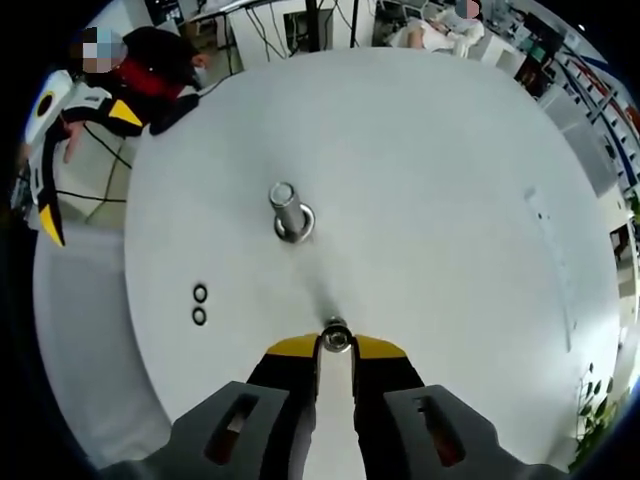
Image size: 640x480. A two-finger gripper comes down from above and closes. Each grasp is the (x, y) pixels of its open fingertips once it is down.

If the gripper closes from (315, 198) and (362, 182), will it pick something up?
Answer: No

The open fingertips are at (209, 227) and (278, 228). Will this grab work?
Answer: No

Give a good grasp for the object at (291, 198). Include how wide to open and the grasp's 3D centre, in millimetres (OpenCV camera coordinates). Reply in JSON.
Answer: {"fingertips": [[266, 225], [314, 203]], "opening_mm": 41, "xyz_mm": [-29, -24, 162]}

